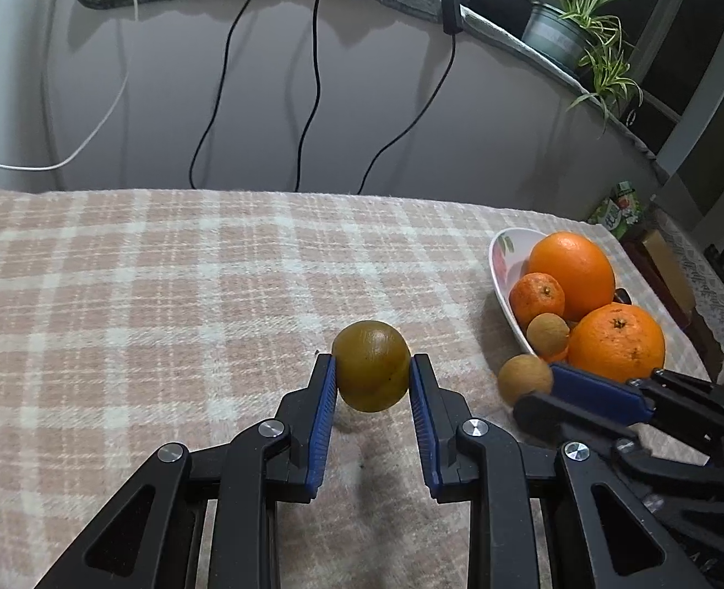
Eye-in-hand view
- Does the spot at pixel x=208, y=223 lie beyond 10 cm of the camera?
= Yes.
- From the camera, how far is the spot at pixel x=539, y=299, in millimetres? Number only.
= 195
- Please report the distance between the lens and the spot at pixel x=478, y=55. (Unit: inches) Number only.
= 14.2
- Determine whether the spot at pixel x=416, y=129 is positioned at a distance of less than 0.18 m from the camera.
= No.
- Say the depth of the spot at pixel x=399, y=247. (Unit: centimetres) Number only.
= 24.1
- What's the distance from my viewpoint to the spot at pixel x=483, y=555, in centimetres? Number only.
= 4.4
